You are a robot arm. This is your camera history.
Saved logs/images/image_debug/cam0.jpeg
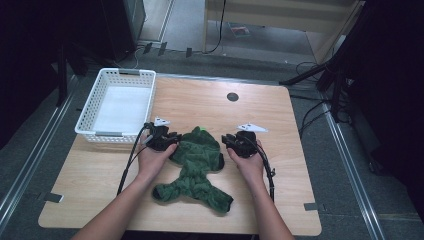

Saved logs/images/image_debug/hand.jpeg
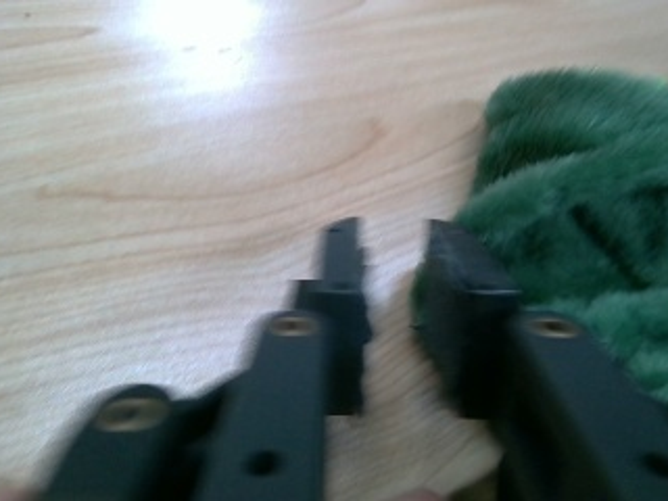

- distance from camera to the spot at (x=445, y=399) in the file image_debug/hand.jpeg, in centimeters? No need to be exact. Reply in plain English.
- Looking through the camera, the spot at (x=445, y=399) in the file image_debug/hand.jpeg is about 11 centimeters away.
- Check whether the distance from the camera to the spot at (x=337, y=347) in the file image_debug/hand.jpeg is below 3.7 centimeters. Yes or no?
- no
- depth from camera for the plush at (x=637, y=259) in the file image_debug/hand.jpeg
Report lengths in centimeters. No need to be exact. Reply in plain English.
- From the look of it, the plush at (x=637, y=259) in the file image_debug/hand.jpeg is 11 centimeters from the camera.
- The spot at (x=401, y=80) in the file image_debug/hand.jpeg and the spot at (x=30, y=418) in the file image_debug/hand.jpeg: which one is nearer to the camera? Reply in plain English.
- Of the spot at (x=401, y=80) in the file image_debug/hand.jpeg and the spot at (x=30, y=418) in the file image_debug/hand.jpeg, nearest the camera position is the spot at (x=30, y=418) in the file image_debug/hand.jpeg.
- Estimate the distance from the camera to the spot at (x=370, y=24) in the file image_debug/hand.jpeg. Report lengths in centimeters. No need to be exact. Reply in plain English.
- The camera is separated from the spot at (x=370, y=24) in the file image_debug/hand.jpeg by 18 centimeters.
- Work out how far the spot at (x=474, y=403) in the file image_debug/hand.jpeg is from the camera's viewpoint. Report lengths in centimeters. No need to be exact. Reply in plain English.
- The spot at (x=474, y=403) in the file image_debug/hand.jpeg is at a depth of 8 centimeters.
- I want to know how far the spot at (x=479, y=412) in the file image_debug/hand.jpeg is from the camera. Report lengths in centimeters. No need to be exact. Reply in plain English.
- The spot at (x=479, y=412) in the file image_debug/hand.jpeg is at a depth of 8 centimeters.
